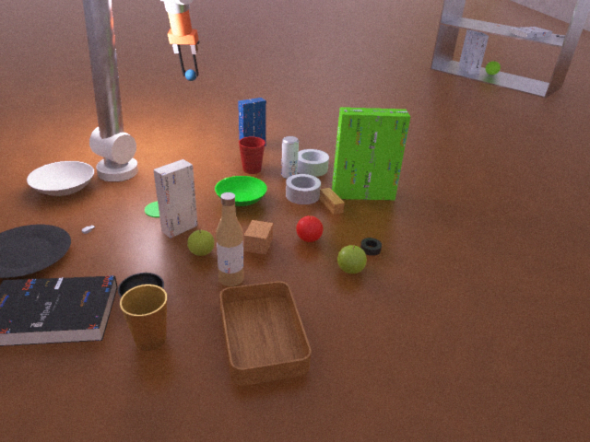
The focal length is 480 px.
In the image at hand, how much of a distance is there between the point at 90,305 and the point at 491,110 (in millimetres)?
1938

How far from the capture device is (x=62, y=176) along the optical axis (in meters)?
1.506

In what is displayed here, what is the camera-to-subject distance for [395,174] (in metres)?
1.444

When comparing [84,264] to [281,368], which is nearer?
[281,368]

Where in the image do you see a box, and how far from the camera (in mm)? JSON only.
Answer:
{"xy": [258, 237], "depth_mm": 1211}

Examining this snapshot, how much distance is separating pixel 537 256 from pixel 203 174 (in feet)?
3.393

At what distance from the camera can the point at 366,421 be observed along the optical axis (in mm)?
847

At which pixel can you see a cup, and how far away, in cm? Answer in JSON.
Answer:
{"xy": [149, 324], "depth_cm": 90.7}

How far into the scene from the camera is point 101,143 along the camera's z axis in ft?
4.795

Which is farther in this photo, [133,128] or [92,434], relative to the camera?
[133,128]

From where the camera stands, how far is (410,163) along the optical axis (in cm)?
171.9

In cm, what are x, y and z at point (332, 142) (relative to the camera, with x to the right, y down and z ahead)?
(14.4, -30.5, 184.3)

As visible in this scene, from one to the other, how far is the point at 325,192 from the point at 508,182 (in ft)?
2.174

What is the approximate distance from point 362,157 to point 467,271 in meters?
0.441

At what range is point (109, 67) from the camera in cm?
136.0

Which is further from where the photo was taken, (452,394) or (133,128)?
(133,128)

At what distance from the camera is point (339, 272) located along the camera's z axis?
1190 millimetres

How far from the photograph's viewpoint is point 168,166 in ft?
3.977

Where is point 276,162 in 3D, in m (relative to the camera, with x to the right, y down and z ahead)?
(-0.067, -0.206, 1.678)
